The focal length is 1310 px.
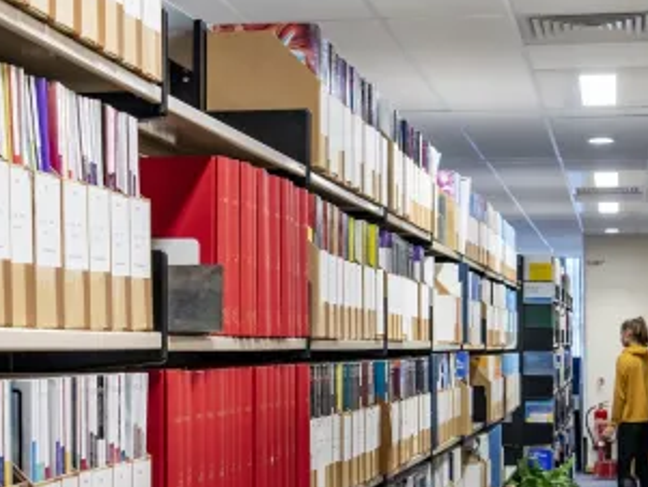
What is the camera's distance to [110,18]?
1943 millimetres

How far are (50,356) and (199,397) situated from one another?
27 cm

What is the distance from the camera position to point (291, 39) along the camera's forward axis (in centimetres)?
319

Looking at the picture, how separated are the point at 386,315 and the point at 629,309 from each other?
43.9 ft

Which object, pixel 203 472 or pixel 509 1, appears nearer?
pixel 203 472

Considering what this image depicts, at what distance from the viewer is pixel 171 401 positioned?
2.10 m

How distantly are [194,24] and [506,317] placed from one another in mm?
5695

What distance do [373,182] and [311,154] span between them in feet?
2.54

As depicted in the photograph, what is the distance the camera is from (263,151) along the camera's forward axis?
106 inches

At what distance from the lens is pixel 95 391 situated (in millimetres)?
1888

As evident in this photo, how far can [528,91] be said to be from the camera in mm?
7328

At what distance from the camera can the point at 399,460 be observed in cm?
406

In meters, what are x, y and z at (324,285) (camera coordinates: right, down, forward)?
(0.00, 0.10, 3.16)

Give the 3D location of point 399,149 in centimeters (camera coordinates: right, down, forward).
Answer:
(24, -30, 420)

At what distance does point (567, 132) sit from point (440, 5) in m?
3.36

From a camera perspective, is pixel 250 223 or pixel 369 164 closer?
pixel 250 223

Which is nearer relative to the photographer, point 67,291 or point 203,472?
point 67,291

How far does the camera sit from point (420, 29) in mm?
5928

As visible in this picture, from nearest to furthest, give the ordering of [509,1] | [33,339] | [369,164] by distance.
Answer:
1. [33,339]
2. [369,164]
3. [509,1]

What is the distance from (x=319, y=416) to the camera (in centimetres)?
308

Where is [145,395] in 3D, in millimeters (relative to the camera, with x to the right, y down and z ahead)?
(-273, 236, 2061)

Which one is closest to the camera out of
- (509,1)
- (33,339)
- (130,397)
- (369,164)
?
(33,339)

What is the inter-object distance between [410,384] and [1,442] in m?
2.74
